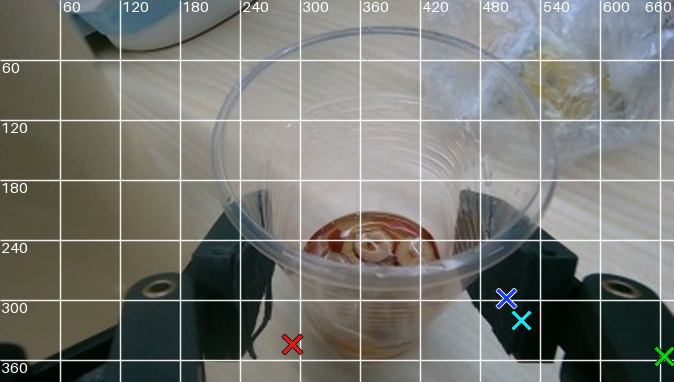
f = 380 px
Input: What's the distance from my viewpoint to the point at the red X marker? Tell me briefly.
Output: The point at the red X marker sits about 142 mm away.
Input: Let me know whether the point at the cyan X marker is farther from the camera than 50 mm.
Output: yes
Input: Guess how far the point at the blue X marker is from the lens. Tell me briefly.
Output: That's 79 mm.
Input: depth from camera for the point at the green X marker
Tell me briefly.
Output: It's about 53 mm away.
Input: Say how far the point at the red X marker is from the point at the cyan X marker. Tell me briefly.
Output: The distance is about 92 mm.
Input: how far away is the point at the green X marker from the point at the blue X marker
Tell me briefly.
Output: It's about 28 mm.
